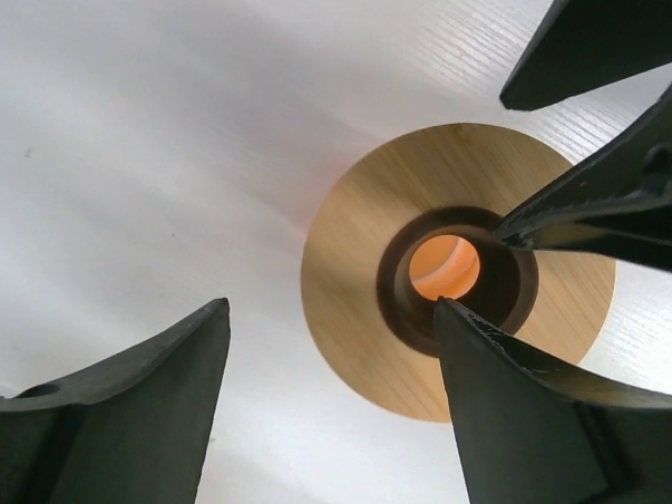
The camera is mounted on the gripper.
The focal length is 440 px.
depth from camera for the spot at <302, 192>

29.9 cm

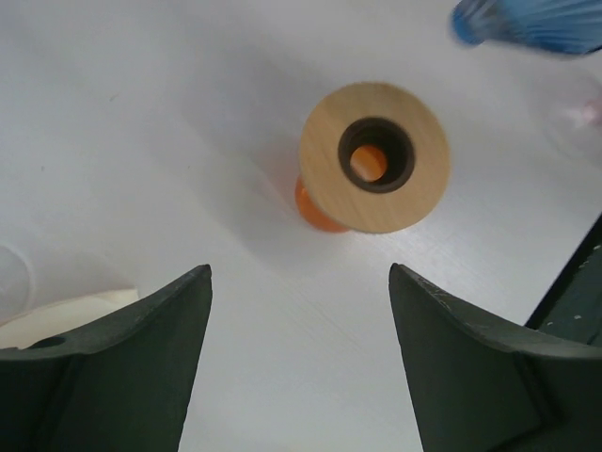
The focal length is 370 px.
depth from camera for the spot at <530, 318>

43.0 cm

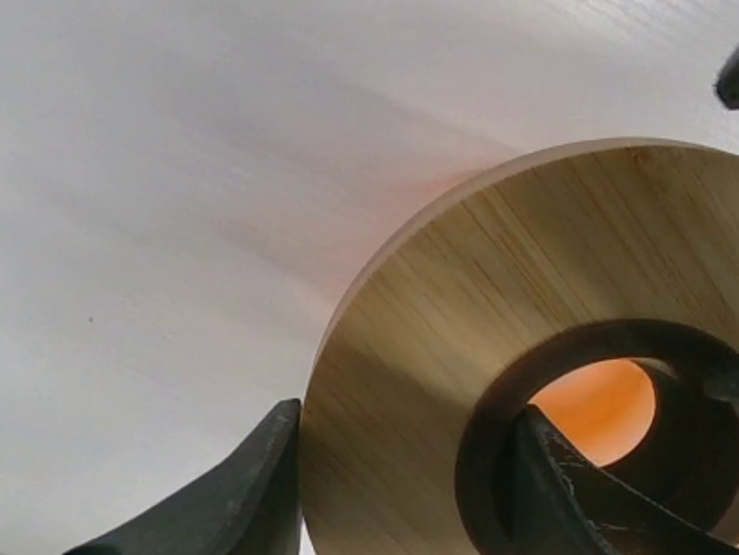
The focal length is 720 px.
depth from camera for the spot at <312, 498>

9.3 cm

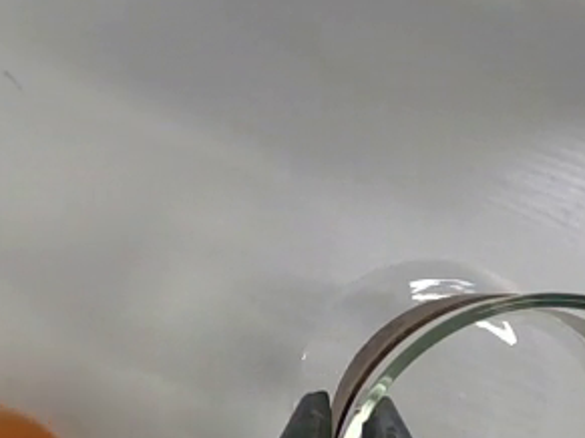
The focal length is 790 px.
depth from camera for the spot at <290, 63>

32.6 cm

